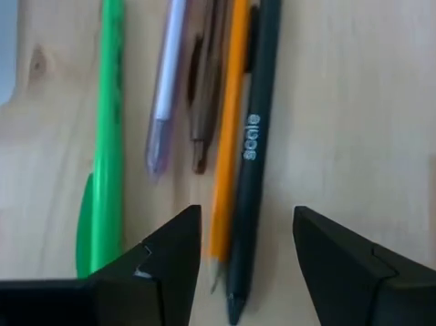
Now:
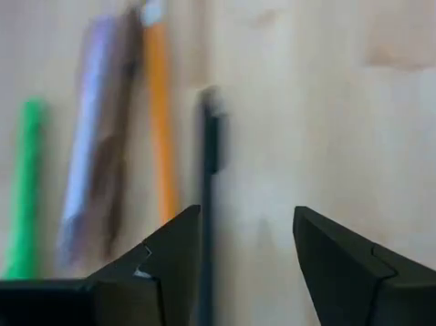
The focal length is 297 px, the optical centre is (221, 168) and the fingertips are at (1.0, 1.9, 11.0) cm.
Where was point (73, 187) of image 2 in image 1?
[162, 86]
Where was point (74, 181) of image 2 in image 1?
[165, 79]
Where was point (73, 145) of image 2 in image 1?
[164, 40]
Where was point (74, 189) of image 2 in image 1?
[163, 89]
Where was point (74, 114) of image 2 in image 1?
[164, 2]
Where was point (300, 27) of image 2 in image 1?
out of view
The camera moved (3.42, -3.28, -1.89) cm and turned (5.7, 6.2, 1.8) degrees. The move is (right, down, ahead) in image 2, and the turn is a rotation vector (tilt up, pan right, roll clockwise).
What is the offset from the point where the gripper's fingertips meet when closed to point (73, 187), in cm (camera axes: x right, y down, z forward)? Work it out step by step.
Match in image 1: (162, 86)
Lens distortion: small
Without the rotation = (162, 86) rotated by (-5.7, -6.2, -1.8) degrees = (127, 118)
Shift in y = 118 − 187 = -69 px
Pixels from centre = 118 − 168 = -50 px
Depth = (focal length × move down − pixels from centre × move ahead) / shift = (297 × (-3.28) − (-50) × (-1.89)) / (-69) = (-974.16 − 94.5) / (-69) = -1068.66 / (-69) = 15.5 cm
Right of the camera = (x − centre x) × depth / focal length = (73 − 221) × 15.5 / 297 = -7.7 cm
Down from the camera = (y − centre y) × depth / focal length = (187 − 168) × 15.5 / 297 = 1.0 cm
From the fingertips = (right, down, depth) − fingertips = (-7.7, 1.0, 15.5) − (1.0, 1.9, 11.0) = (-8.7, -0.9, 4.5) cm
Between the fingers? no
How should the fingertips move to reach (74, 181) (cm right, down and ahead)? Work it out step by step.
Match in image 1: (165, 79)
Lens distortion: small
Without the rotation = (165, 79) rotated by (-5.7, -6.2, -1.8) degrees = (130, 111)
Shift in y = 111 − 181 = -70 px
Pixels from centre = 111 − 168 = -57 px
Depth = (focal length × move down − pixels from centre × move ahead) / shift = (297 × (-3.28) − (-57) × (-1.89)) / (-70) = (-974.16 − 107.73) / (-70) = -1081.89 / (-70) = 15.5 cm
Right of the camera = (x − centre x) × depth / focal length = (74 − 221) × 15.5 / 297 = -7.7 cm
Down from the camera = (y − centre y) × depth / focal length = (181 − 168) × 15.5 / 297 = 0.7 cm
From the fingertips = (right, down, depth) − fingertips = (-7.7, 0.7, 15.5) − (1.0, 1.9, 11.0) = (-8.7, -1.2, 4.5) cm
Between the fingers? no
